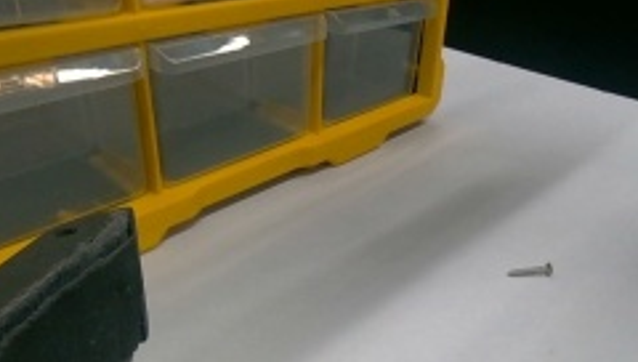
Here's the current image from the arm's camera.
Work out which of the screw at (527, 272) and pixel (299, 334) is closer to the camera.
It looks like pixel (299, 334) is nearer.
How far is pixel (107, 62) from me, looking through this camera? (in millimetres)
Approximately 266 mm.
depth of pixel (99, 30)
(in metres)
I'd estimate 0.261 m.
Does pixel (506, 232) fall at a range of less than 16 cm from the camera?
no
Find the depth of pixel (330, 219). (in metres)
Somewhere near 0.345 m.
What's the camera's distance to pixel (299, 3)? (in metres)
Its depth is about 0.336 m.
